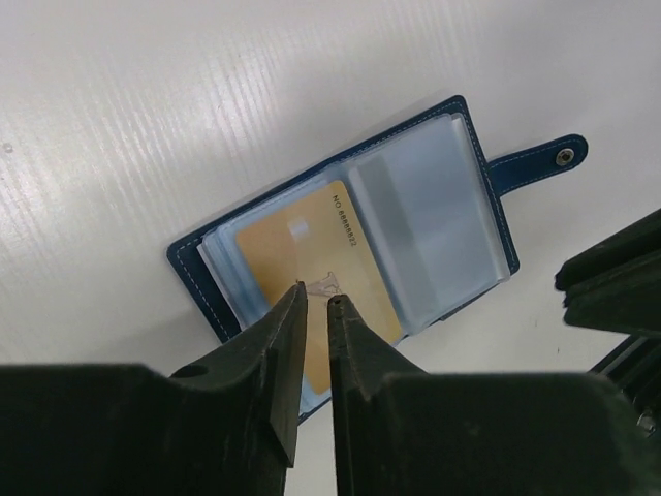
[INFO] the snap seen at <563, 156> along-axis offset from the jaw tips: 4 in
[INFO] fingertip plane to the tan-gold card seen at <289, 248>: 1 in
[INFO] gripper lateral delta to the snap seen at <563, 156>: right 5 in
